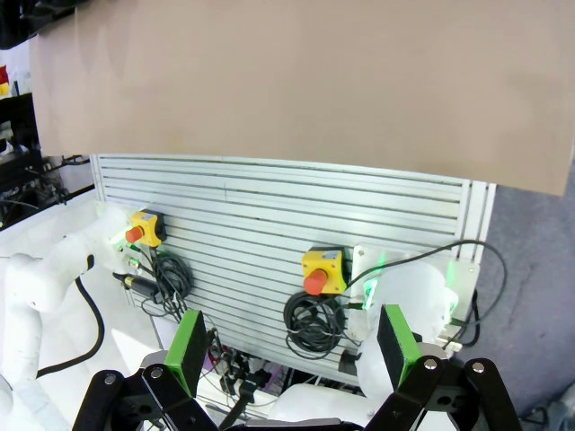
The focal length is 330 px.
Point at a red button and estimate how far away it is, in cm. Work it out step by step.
Position in the image: (314, 283)
Opposite edges: (309, 292), (321, 269)
Apparent size = √((321 - 309)² + (292 - 269)²) = 26 px
True size ≈ 4.8 cm
Depth = focal length × true size / apparent size = 330 × 4.8 / 26 = 60.9 cm
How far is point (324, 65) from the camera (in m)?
0.379
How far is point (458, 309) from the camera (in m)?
0.549
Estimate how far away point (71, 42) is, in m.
0.547
